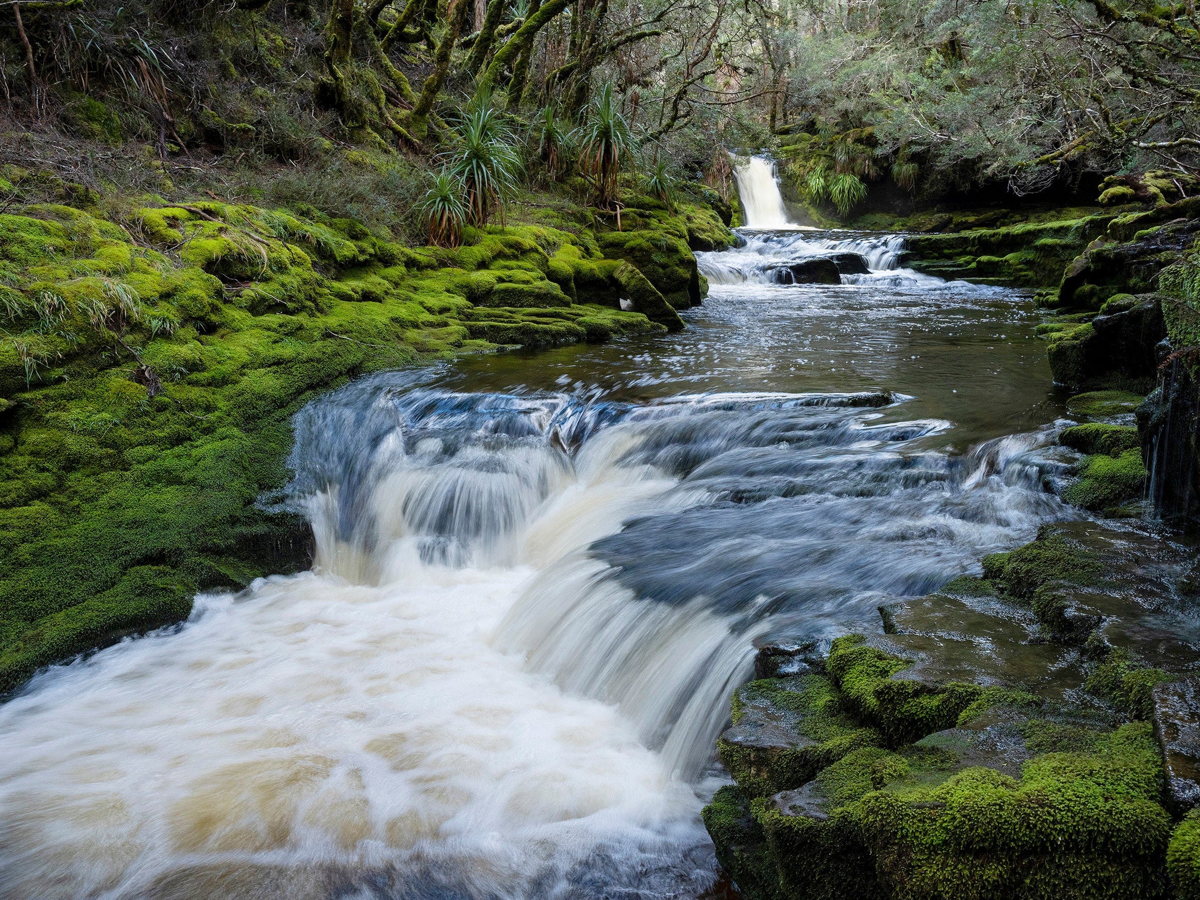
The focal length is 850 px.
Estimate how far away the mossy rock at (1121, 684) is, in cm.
264.1
